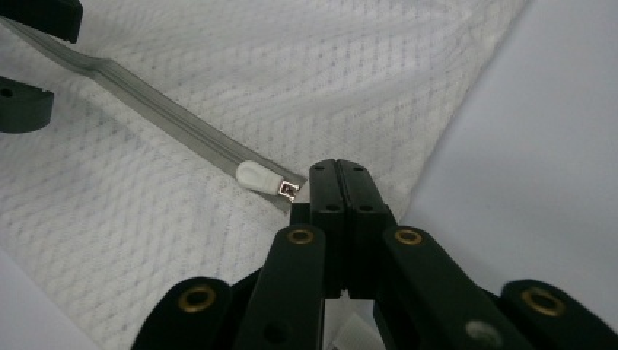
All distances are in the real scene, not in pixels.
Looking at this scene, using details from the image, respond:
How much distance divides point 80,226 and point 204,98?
8.2 cm

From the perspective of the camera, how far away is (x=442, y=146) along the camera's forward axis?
143 millimetres

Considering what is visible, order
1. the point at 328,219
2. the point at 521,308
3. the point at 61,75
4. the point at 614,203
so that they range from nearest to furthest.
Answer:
the point at 521,308 → the point at 328,219 → the point at 614,203 → the point at 61,75

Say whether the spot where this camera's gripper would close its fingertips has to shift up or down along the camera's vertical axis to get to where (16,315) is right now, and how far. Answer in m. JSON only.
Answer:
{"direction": "down", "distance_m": 0.050}

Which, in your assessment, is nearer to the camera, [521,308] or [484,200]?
[521,308]

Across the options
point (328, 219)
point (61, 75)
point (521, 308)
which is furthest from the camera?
point (61, 75)

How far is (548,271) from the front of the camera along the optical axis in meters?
0.122

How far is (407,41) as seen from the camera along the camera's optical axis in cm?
15.4

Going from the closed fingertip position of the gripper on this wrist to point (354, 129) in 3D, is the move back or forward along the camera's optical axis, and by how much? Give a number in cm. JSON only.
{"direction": "forward", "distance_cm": 3.0}

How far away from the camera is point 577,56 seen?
154 mm

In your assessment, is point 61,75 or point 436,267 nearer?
point 436,267

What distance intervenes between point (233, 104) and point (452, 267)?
12.6 centimetres

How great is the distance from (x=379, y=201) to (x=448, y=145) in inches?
3.14

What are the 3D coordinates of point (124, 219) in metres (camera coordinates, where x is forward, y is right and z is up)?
(0.141, -0.082, -0.020)

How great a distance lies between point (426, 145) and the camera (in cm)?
13.9

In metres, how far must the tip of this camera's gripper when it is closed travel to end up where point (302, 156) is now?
0.035

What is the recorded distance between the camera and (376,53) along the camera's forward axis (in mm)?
152

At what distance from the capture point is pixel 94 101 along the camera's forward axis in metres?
0.162

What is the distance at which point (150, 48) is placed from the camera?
173mm

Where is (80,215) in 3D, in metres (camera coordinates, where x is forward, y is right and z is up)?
(0.145, -0.104, -0.018)

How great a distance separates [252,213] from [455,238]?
83mm

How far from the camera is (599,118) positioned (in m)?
0.142

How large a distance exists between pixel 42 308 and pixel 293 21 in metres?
0.175

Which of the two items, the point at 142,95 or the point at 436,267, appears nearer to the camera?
the point at 436,267

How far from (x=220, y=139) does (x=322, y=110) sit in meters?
0.050

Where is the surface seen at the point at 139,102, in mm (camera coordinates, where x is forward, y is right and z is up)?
(159, -85, 37)

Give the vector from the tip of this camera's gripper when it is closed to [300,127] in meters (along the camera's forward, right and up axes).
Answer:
(0.033, -0.012, 0.030)
